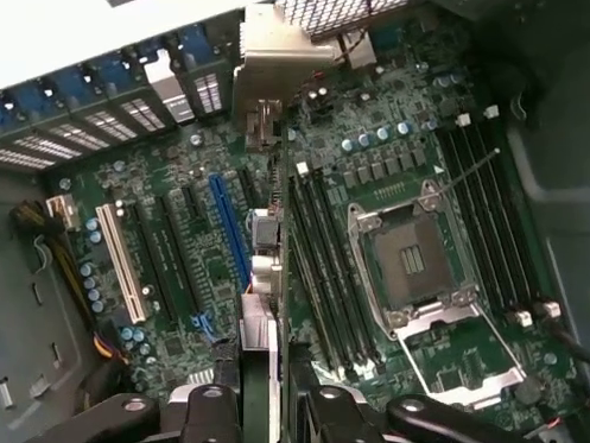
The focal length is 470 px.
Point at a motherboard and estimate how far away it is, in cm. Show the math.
Pixel: (410, 227)
Edge pixels: (121, 336), (526, 206)
Size in the image = √((526 − 121)² + (336 − 206)²) = 425 px
Actual size ≈ 30.5 cm
Distance = focal length × actual size ÷ size in the image = 470 × 30.5 ÷ 425 = 33.7 cm
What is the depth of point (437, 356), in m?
0.334
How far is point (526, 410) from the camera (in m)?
0.334
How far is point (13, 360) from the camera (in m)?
0.238
